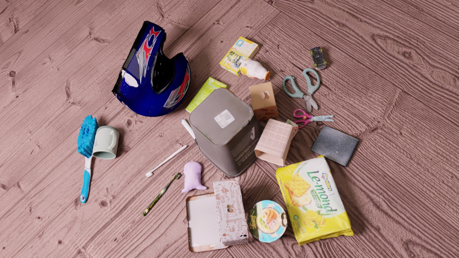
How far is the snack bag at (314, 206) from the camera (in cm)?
96.3
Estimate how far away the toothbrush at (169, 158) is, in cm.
116.0
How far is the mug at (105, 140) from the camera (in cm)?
120.4
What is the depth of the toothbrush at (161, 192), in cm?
111.8
